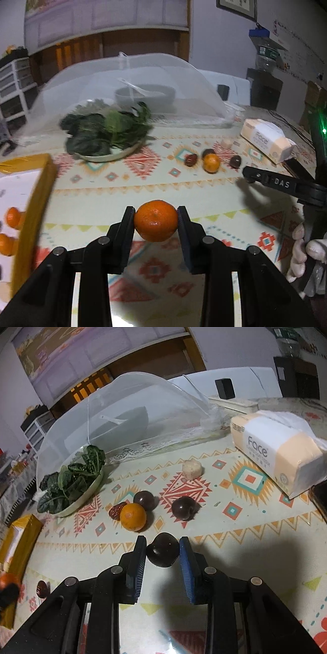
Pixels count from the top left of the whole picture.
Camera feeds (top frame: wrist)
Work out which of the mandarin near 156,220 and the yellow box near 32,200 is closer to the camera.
Should be the mandarin.
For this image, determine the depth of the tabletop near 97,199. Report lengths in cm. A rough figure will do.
Roughly 22 cm from the viewpoint.
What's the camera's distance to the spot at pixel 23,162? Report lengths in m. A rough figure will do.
Its depth is about 0.24 m.
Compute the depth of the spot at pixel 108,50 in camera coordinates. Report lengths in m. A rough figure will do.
1.07 m or so.
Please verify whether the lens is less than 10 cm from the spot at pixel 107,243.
yep
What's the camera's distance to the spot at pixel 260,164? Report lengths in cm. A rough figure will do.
Roughly 31 cm from the viewpoint.
